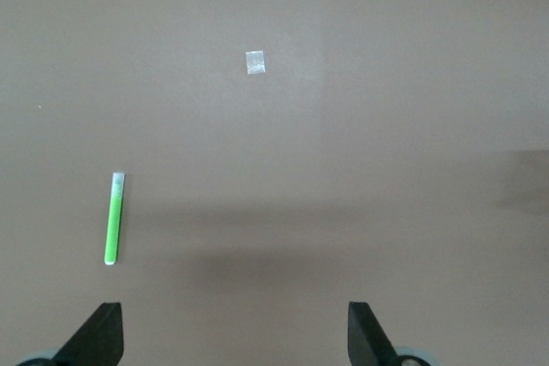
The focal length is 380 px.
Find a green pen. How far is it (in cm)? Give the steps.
Location: (114, 220)
Edge pixels: (109, 265), (119, 172)
Apparent span = sqrt((119 - 109)^2 + (265 - 172)^2) = 94 px
Actual span: about 13.4 cm
Depth = focal length * actual span / apparent span = 380 * 13.4 / 94 = 54.2 cm
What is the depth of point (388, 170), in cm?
53.6
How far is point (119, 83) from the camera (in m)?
0.517
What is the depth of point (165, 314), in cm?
55.8
